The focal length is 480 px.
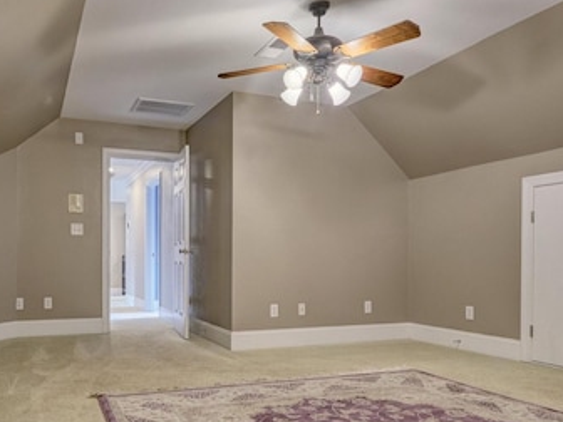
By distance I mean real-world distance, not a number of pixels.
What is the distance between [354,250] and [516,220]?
1.50 meters

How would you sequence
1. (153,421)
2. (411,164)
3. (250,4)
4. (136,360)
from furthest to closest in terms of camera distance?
(411,164) → (136,360) → (250,4) → (153,421)

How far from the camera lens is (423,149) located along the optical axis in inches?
205

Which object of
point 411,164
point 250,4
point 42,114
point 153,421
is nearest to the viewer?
point 153,421

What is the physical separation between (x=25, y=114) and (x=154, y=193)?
3.91 m

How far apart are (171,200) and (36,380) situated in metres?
3.26

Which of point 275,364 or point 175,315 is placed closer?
point 275,364

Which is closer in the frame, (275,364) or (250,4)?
(250,4)

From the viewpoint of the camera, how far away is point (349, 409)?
2.72m

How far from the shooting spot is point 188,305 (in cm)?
503

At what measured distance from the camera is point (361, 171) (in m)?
5.40

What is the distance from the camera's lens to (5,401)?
262cm

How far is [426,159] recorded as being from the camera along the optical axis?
529cm

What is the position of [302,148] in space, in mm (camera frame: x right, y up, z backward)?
(182, 620, -5070)

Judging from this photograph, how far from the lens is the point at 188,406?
2.66 meters

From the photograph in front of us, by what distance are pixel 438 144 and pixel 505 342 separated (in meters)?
1.96

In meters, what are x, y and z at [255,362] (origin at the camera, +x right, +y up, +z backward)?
(-0.23, -1.29, -3.95)

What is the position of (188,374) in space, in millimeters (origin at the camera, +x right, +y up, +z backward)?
(-707, -1237, -3453)

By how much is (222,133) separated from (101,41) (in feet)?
5.58

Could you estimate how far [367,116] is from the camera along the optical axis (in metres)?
5.27

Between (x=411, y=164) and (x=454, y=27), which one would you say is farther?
(x=411, y=164)

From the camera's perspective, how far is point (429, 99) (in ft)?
15.1

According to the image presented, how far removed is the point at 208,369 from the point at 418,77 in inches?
120
